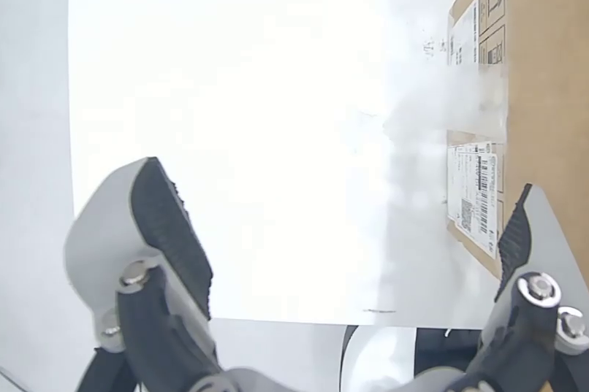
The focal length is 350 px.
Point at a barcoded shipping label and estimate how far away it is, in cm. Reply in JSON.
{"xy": [472, 166], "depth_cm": 29.4}
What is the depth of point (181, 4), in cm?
37.8
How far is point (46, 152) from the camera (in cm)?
100.4
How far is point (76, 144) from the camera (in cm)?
39.5
